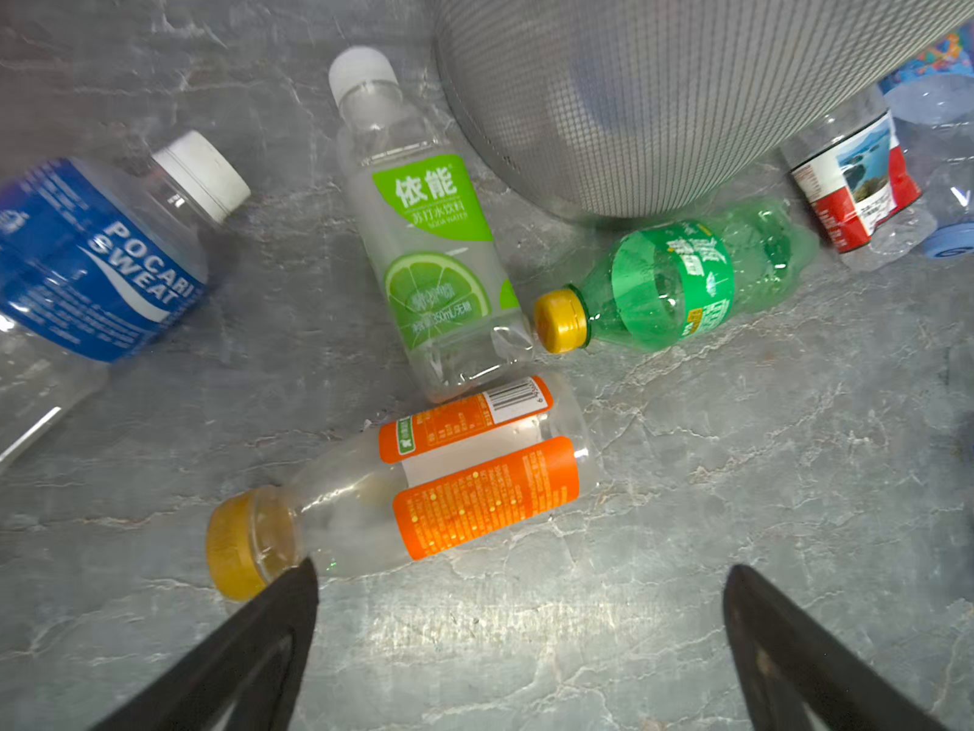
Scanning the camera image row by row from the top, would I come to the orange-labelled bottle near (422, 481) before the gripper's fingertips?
yes
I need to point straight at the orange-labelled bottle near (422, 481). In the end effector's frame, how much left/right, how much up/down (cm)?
left 3.3 cm, down 2.5 cm
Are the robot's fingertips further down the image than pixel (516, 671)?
no
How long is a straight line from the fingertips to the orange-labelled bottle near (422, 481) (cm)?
7.4 cm
